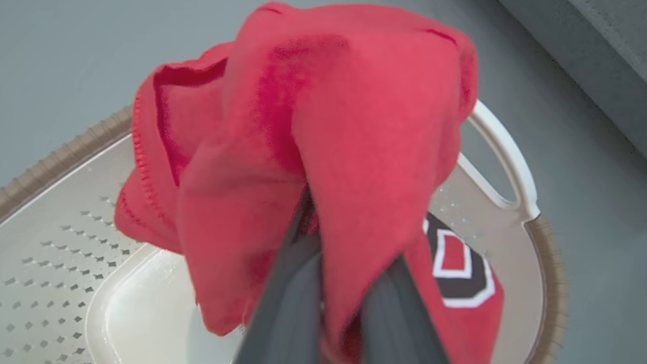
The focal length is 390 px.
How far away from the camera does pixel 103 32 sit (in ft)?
1.214

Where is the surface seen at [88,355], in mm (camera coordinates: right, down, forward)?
(-170, 125, 292)

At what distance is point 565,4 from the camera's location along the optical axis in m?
0.293

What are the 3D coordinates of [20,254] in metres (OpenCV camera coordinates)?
(-0.161, 0.038, 0.213)

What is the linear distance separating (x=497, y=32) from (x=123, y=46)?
1.299 ft

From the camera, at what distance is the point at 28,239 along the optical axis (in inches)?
8.27

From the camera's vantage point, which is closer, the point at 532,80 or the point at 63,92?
the point at 63,92

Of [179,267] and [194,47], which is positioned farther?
[194,47]

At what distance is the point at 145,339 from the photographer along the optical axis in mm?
306

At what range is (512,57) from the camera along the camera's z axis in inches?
16.31

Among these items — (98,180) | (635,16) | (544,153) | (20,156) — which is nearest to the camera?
(98,180)

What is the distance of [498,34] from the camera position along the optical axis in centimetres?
41.9

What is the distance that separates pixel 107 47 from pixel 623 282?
554mm

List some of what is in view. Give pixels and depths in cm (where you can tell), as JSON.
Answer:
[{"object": "basket", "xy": [13, 199], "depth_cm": 18.5}, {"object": "cloth", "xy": [350, 112]}]

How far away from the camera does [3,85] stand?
0.348 metres

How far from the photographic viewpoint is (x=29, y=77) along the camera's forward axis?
35.2cm

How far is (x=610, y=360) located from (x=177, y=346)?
1.257ft

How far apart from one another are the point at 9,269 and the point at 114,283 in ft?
0.329
